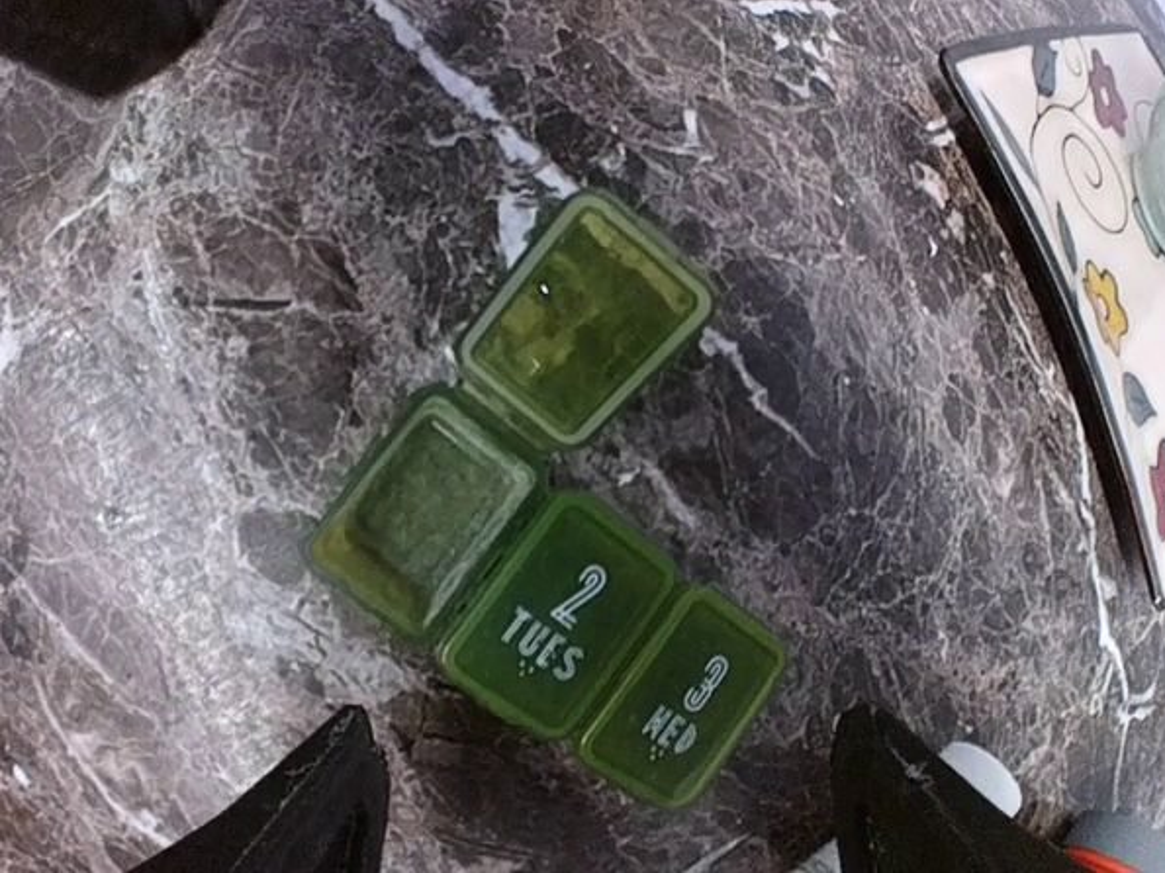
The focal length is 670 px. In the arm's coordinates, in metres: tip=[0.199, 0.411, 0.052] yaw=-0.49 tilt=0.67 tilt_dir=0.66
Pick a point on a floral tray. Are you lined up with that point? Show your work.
Floral tray: at (1150, 335)
Going straight down, the gripper lands at: (583, 717)
Offset right in the image ≈ 0.230 m
Offset up in the image ≈ 0.093 m
Image right, in the arm's axes = (cos(yaw), sin(yaw)) = (cos(-0.49), sin(-0.49)) = (0.882, -0.471)
Image up, in the arm's axes = (-sin(yaw), cos(yaw)) = (0.471, 0.882)
Move = offset right × image right + offset up × image up = 0.230 × (0.882, -0.471) + 0.093 × (0.471, 0.882) = (0.247, -0.026) m
Target = tip + move = (0.199, 0.411) + (0.247, -0.026) = (0.446, 0.385) m
Length of the move = √(0.247² + (-0.026)²) = 0.248 m
Lined up (within 0.02 m)? 0.248 ≥ 0.02, so no
